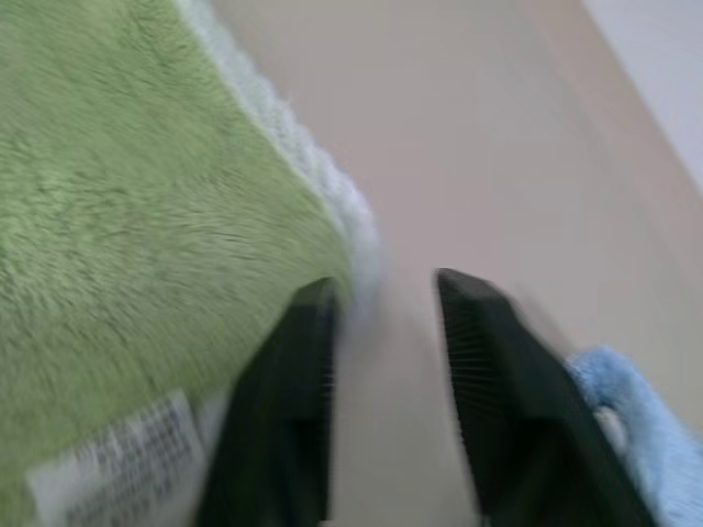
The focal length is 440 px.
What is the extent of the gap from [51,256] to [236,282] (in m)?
0.037

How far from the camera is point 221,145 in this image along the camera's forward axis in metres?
0.110

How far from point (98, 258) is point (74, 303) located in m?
0.010

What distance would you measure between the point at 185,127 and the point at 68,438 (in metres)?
0.072

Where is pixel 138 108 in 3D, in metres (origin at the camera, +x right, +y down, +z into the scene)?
(-0.050, -0.037, 0.104)

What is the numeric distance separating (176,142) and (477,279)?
0.256ft

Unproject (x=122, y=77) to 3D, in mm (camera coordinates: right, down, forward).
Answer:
(-55, -45, 105)

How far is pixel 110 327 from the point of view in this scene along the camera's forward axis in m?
0.086

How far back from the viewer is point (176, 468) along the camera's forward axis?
0.083 m

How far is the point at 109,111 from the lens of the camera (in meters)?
0.100

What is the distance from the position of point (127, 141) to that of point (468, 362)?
89mm

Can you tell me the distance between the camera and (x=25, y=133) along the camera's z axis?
89 millimetres

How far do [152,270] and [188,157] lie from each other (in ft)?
0.098

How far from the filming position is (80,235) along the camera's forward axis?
0.291 feet

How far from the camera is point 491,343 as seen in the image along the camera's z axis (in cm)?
7.0

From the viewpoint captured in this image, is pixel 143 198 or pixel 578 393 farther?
pixel 143 198

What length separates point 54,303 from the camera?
0.083 metres

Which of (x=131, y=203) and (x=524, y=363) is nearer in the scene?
(x=524, y=363)

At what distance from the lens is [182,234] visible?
0.097 meters

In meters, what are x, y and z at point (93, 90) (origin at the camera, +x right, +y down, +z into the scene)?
(-0.059, -0.040, 0.100)
